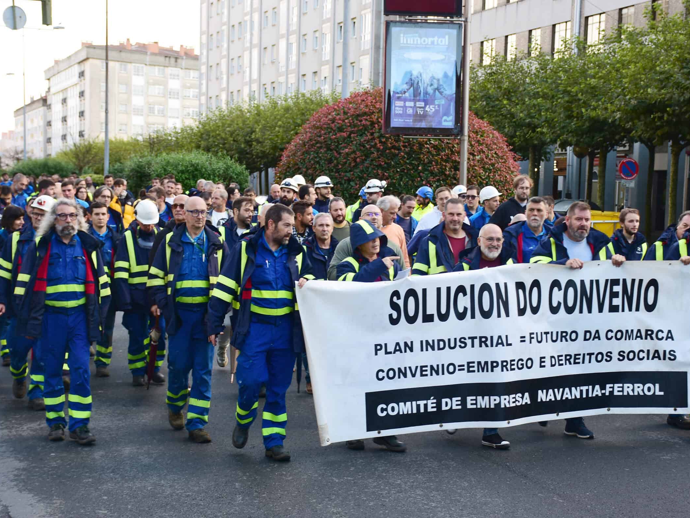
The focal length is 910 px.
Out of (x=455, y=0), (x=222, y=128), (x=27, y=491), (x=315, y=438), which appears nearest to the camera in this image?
(x=27, y=491)

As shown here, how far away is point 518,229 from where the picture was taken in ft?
27.7

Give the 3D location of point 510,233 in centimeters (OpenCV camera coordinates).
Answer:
(151, -23, 836)

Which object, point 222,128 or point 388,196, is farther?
point 222,128

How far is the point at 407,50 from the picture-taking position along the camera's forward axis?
1541 cm

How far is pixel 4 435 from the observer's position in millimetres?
7060

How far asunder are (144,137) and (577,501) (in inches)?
2572

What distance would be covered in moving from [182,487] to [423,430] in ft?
5.76

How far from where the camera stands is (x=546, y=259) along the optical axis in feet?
23.7

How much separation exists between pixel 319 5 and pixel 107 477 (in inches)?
2479

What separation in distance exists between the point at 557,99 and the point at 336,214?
969 inches

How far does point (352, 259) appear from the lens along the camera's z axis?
674cm

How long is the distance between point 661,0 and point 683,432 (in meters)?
33.8

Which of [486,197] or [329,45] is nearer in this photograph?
[486,197]

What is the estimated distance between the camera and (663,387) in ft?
22.9

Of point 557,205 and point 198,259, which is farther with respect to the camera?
point 557,205

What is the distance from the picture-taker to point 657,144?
2820 cm

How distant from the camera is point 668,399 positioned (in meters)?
6.98

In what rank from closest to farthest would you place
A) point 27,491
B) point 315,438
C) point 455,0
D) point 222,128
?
point 27,491 → point 315,438 → point 455,0 → point 222,128

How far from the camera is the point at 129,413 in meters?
7.83

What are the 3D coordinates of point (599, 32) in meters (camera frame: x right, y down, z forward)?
(11.17, -9.92, 40.06)

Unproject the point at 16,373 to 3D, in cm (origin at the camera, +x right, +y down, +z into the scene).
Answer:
(-302, 105, 838)

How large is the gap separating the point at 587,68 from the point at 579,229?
26243 millimetres
